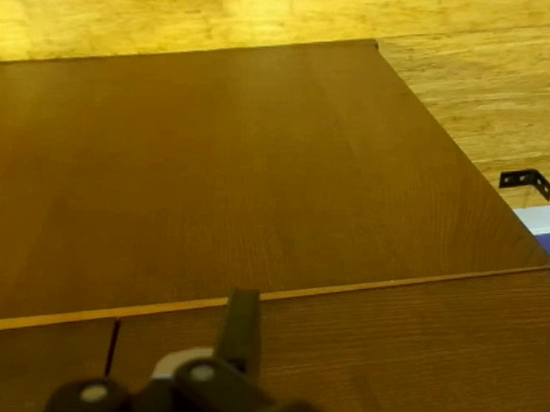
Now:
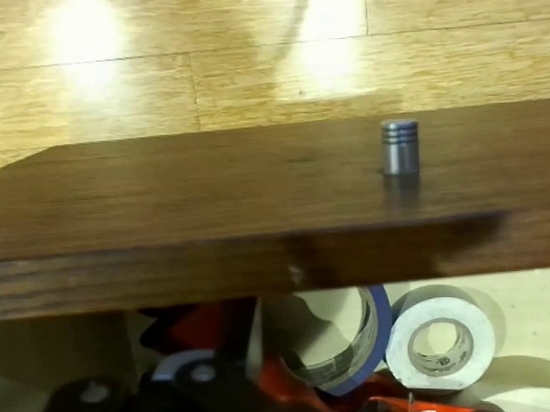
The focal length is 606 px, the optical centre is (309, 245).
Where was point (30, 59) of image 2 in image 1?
out of view
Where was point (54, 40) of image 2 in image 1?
out of view
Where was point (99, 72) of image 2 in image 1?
out of view
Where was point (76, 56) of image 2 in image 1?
out of view
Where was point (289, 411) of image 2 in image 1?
on the gripper
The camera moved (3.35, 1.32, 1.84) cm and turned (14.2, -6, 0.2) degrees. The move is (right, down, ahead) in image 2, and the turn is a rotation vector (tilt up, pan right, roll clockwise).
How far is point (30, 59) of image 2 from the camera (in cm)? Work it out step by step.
Match in image 1: out of view, so can't triangulate
Depth ≈ 105.1 cm
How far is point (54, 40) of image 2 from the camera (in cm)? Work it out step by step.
Match in image 1: out of view, so can't triangulate
Depth ≈ 104.3 cm
